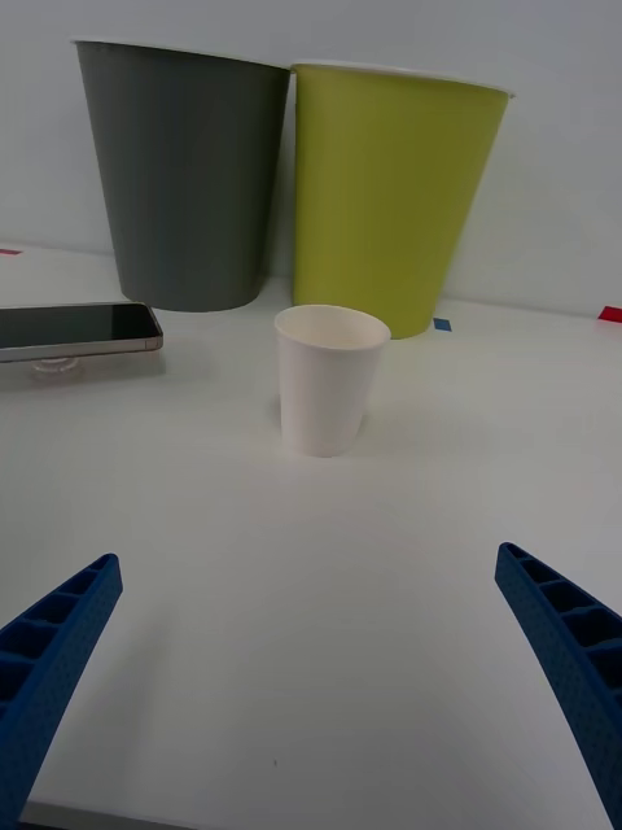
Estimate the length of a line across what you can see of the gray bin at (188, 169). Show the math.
Real size: about 16.6 cm
Edge pixels: (100, 169), (271, 194)
Size in pixels = sqrt((271 - 100)^2 + (194 - 169)^2) = 173 px
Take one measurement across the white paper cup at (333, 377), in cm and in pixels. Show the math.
Real size: about 10.0 cm
Edge pixels: (333, 306), (333, 455)
Size in pixels = 455 - 306 = 149 px
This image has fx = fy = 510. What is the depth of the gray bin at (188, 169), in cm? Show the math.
Depth = focal length * real size / size in pixels = 510 * 16.6 / 173 = 48.9 cm
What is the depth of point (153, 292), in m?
0.527
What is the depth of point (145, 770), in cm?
17.2
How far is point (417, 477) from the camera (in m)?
0.329
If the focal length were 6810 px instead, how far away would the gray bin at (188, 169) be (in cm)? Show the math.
Depth = focal length * real size / size in pixels = 6810 * 16.6 / 173 = 653.4 cm
